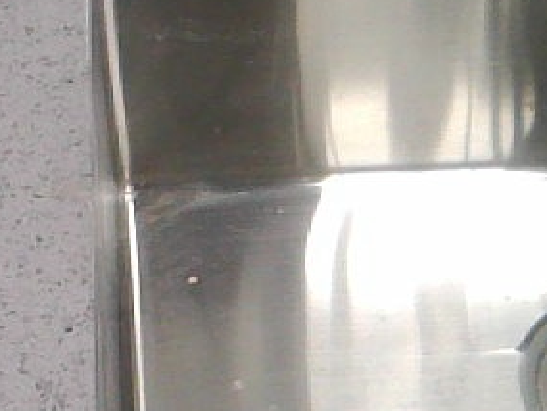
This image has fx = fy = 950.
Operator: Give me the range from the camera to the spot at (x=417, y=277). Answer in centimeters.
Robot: 57.6 centimeters
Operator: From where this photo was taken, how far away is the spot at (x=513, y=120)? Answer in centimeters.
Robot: 60.4 centimeters
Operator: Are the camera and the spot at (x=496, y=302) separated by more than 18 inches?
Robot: Yes
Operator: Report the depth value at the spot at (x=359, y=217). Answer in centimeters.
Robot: 59.3 centimeters
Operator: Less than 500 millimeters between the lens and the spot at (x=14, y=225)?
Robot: Yes
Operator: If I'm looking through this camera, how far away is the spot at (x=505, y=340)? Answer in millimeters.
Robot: 559 millimeters
